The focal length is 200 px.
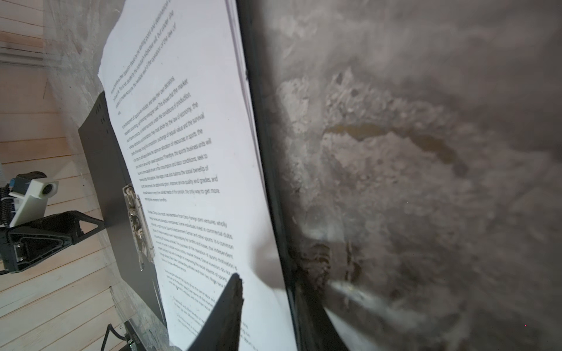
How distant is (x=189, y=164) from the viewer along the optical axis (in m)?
0.124

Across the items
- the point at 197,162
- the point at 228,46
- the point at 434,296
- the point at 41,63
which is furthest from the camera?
the point at 41,63

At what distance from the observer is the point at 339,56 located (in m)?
0.064

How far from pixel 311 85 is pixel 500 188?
5.8 centimetres

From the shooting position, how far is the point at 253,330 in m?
0.124

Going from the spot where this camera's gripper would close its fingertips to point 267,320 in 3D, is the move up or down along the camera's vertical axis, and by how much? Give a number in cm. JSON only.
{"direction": "down", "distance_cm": 3.0}

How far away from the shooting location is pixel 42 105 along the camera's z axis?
602 mm

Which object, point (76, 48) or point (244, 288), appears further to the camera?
point (76, 48)

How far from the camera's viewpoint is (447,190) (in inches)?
2.12

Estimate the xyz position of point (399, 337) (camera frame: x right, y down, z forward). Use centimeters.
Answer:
(4.8, 5.6, 7.1)

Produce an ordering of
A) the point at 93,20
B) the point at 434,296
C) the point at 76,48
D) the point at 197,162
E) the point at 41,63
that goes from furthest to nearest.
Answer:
the point at 41,63, the point at 76,48, the point at 93,20, the point at 197,162, the point at 434,296

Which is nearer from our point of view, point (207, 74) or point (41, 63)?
point (207, 74)

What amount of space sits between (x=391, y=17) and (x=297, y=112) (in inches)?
1.47

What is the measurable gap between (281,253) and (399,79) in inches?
3.21

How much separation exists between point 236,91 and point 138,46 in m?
0.105

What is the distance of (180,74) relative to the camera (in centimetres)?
10.9

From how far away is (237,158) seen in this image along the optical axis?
96mm

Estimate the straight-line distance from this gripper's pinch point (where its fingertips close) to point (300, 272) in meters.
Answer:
0.017

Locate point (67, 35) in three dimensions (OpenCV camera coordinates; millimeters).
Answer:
(-297, -191, 290)

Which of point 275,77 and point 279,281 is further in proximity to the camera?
point 279,281

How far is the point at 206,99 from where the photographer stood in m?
0.099

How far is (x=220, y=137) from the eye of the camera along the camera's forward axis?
9.9cm

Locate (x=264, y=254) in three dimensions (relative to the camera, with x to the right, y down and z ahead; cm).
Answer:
(-0.2, 4.0, 10.3)

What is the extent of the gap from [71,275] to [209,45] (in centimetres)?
92.6

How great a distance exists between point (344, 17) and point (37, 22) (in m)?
0.744

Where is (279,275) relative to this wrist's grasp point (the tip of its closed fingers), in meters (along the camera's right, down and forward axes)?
(0.007, -0.001, 0.006)

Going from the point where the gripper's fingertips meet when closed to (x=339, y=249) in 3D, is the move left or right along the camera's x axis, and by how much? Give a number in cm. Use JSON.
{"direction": "right", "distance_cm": 3.0}
